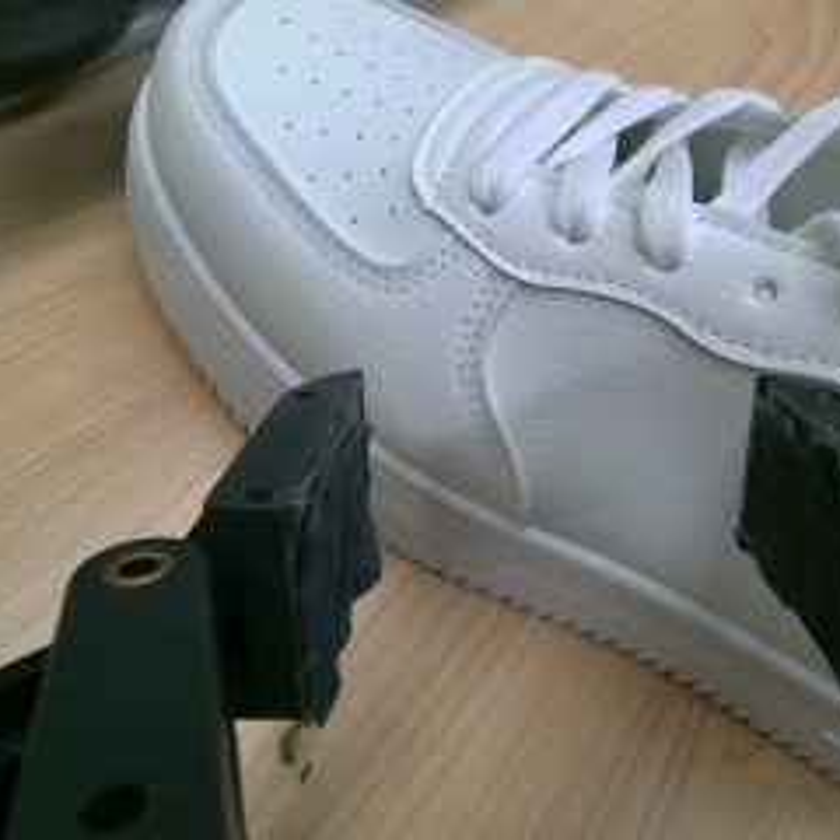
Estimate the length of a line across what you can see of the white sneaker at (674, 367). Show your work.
Physical span ≈ 10.8 cm
Edge pixels: (546, 611), (809, 113)
Span in the image = √((809 − 546)² + (611 − 113)²) = 563 px
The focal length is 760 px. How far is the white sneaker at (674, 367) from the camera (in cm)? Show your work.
Distance from the camera = focal length × physical span / span in the image = 760 × 10.8 / 563 = 14.6 cm
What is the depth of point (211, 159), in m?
0.148
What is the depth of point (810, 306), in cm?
11.5
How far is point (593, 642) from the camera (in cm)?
17.0
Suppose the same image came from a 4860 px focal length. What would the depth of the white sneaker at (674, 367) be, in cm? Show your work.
Distance from the camera = focal length × physical span / span in the image = 4860 × 10.8 / 563 = 93.2 cm
